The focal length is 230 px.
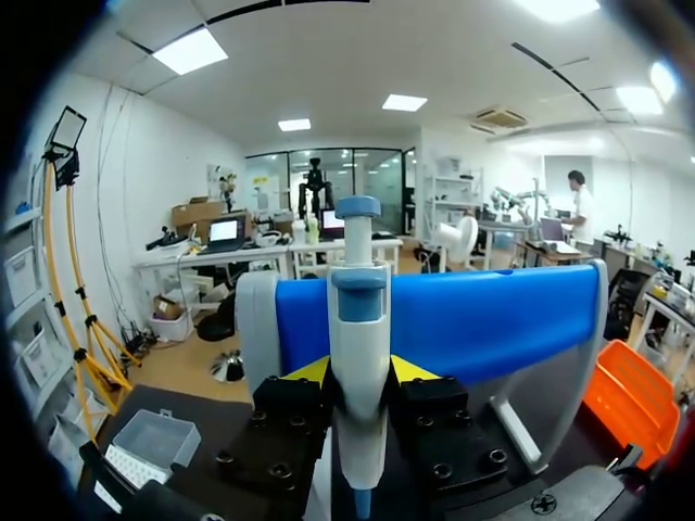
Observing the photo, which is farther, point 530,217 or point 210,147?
point 210,147

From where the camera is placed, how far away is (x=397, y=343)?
0.113 meters

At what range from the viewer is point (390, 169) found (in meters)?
5.411

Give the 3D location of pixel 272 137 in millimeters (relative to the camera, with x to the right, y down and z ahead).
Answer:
(-1984, -3089, 4370)

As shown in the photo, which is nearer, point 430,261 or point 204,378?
point 204,378

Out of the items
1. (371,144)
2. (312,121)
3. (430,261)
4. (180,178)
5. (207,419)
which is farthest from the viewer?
(371,144)

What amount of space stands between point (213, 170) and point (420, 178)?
4.094m

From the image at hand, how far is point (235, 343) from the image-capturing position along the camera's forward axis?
166.7cm

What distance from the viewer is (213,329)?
1.218 meters

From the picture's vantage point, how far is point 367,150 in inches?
205.00

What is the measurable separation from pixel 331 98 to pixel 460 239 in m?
2.962

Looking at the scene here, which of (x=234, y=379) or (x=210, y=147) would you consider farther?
(x=210, y=147)

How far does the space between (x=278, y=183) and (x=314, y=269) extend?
14.841 feet

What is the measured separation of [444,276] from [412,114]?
14.455ft

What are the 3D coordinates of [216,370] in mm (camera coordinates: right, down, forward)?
(-1030, 718, 1333)

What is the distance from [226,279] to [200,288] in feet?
1.464

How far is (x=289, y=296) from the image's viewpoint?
10.8 centimetres

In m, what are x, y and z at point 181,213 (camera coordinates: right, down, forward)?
(-2.186, -0.726, 2.171)

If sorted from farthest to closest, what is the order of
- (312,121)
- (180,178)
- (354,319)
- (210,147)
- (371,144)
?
(371,144) > (312,121) > (210,147) > (180,178) > (354,319)

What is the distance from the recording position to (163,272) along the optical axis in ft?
6.574

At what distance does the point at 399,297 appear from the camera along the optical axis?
112 mm

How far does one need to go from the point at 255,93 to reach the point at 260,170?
299.2cm

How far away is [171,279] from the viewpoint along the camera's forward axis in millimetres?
2088
